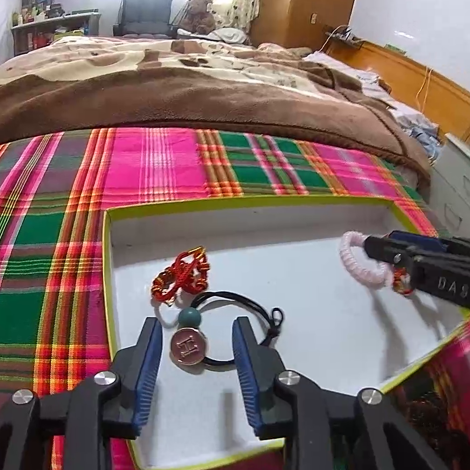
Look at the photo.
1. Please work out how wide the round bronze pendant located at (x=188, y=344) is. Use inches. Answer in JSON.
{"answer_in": 0.8}
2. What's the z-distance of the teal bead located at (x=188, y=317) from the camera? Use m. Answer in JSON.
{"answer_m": 0.150}
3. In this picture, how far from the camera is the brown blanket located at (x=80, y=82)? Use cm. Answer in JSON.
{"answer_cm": 53.5}
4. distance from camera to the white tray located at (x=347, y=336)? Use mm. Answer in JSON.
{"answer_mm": 166}
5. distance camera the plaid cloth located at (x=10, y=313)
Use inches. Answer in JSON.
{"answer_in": 5.7}
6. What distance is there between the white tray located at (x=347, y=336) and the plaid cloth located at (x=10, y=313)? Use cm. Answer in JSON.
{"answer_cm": 22.4}
